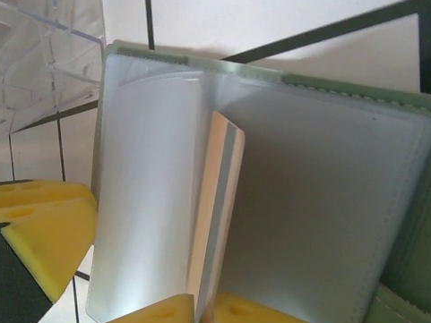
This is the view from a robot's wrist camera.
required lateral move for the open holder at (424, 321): right
